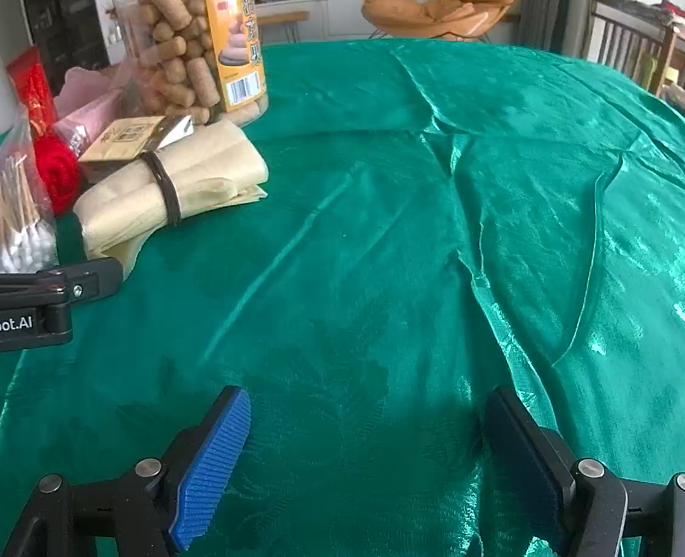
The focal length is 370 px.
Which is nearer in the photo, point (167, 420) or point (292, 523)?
point (292, 523)

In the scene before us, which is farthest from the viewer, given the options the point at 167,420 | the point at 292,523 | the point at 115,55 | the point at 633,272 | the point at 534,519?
the point at 115,55

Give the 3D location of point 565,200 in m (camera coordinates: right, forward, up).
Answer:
(0.130, 0.188, 0.047)

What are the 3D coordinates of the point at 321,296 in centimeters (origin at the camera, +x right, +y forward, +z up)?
(-0.8, 15.0, -0.7)

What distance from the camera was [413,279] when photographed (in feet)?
0.503

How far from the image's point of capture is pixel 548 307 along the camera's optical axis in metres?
0.139

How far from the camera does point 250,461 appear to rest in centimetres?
10.6

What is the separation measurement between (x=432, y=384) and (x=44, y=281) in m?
0.141

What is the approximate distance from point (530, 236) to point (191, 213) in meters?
0.169

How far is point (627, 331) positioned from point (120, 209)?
0.772 ft

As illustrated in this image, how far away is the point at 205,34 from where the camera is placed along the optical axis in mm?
207

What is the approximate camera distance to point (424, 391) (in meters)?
0.120

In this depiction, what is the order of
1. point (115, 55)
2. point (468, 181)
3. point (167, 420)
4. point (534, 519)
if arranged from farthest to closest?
point (115, 55) > point (468, 181) > point (167, 420) > point (534, 519)

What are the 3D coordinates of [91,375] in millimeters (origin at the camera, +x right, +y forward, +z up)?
(-107, 128, -39)

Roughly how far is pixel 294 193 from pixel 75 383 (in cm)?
14.6

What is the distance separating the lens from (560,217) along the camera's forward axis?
0.582 ft

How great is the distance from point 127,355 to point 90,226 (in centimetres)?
6.3

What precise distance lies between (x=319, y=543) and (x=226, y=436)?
4.2cm

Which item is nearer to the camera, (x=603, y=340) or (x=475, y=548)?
(x=475, y=548)

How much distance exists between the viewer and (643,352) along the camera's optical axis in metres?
0.119

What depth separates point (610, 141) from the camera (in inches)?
9.72

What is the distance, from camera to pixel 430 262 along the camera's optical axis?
159mm

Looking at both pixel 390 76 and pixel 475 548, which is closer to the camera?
pixel 475 548
